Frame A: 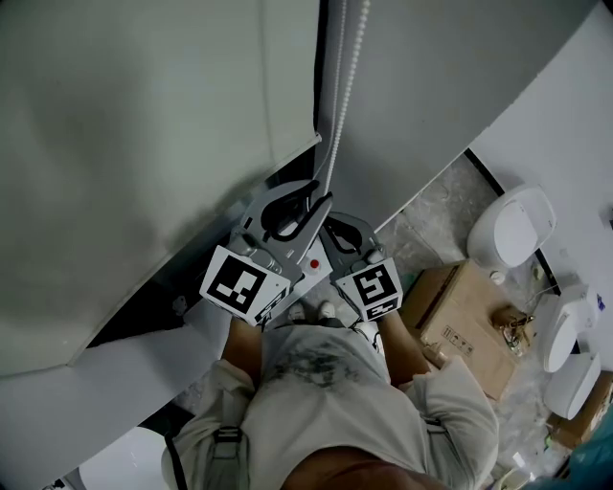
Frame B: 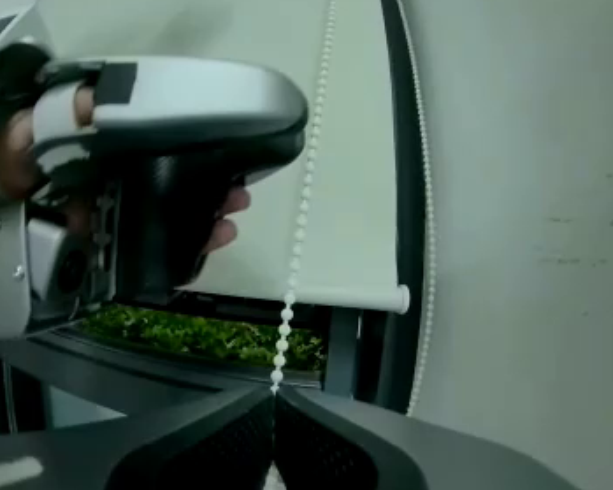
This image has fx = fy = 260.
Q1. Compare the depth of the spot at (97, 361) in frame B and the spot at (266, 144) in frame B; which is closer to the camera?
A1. The spot at (266, 144) in frame B.

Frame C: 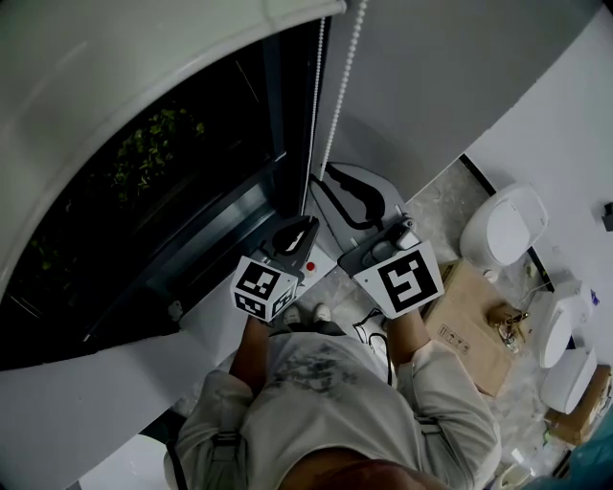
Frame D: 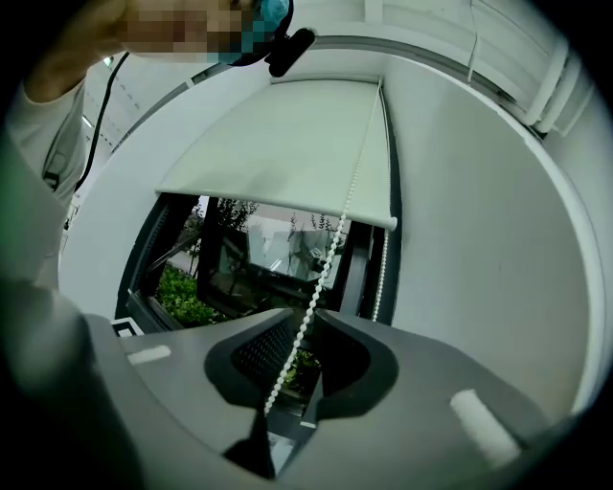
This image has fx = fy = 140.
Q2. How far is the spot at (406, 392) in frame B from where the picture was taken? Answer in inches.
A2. Roughly 8.8in.

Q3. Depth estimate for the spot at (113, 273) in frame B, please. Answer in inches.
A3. Roughly 4.2in.

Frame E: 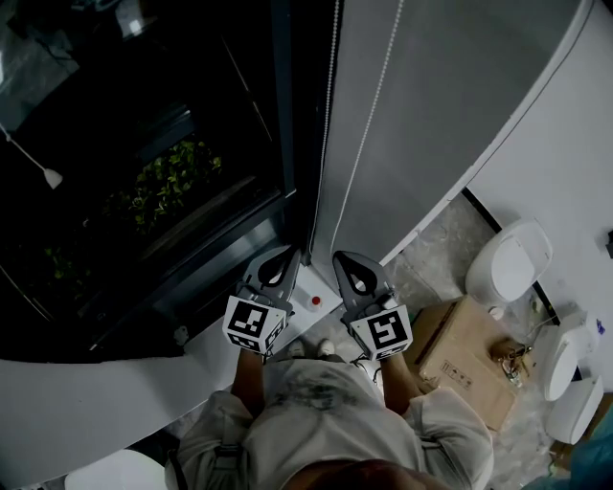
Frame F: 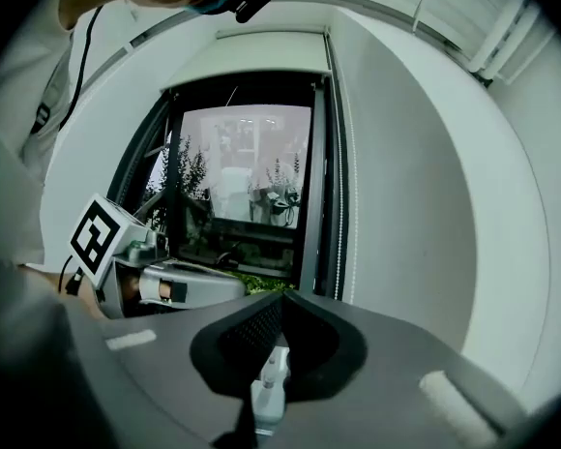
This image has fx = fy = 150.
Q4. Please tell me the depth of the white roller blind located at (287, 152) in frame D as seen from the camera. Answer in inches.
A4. Roughly 7.6in.

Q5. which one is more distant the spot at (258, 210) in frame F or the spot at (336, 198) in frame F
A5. The spot at (258, 210) in frame F.

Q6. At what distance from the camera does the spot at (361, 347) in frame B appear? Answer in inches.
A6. Roughly 10.7in.

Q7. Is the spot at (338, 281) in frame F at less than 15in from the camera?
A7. Yes.

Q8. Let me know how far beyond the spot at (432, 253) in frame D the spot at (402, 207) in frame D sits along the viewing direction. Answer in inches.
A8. Roughly 4.5in.

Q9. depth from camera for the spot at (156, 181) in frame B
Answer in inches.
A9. Roughly 4.2in.

